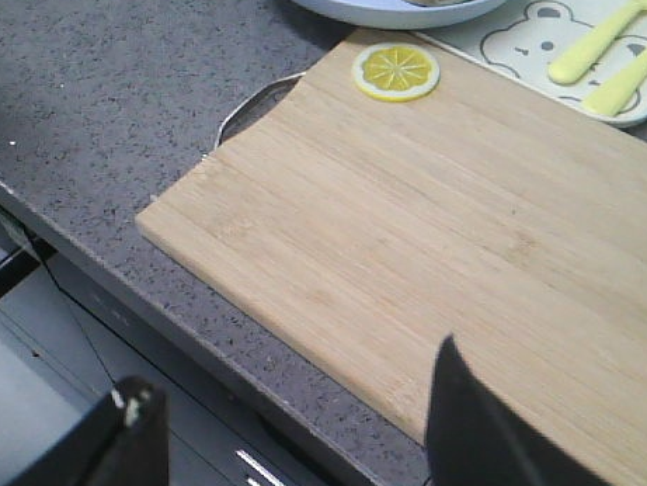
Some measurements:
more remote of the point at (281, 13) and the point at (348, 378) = point at (281, 13)
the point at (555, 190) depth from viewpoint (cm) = 41.6
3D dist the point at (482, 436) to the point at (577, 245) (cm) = 32.6
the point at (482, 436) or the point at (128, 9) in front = point at (482, 436)
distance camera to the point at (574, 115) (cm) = 45.1
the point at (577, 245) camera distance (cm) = 39.3
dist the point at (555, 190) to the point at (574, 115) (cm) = 6.5
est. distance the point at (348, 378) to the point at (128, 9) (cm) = 35.7
